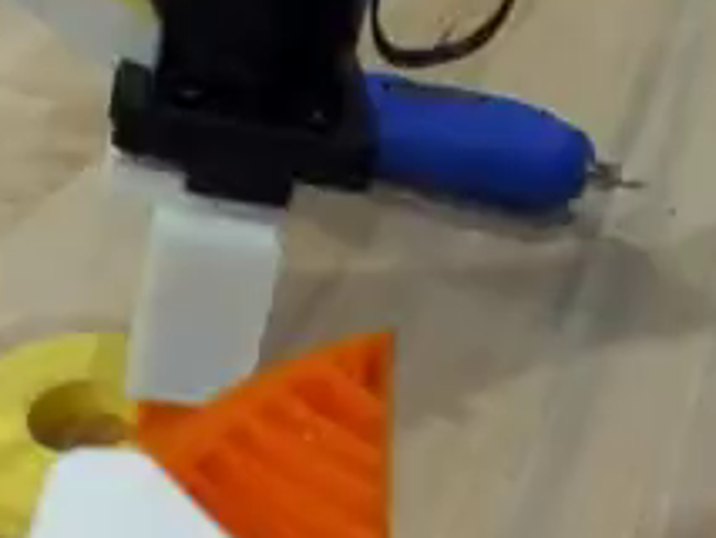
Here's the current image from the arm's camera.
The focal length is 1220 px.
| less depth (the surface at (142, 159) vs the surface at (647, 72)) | the surface at (142, 159) |
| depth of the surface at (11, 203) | 0.529 meters |
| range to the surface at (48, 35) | 0.670 meters |
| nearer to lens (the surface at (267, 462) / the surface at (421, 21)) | the surface at (267, 462) |
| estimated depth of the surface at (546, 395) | 0.442 meters |
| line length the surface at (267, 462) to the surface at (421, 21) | 0.583 meters |
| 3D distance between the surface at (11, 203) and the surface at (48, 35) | 0.173 meters |
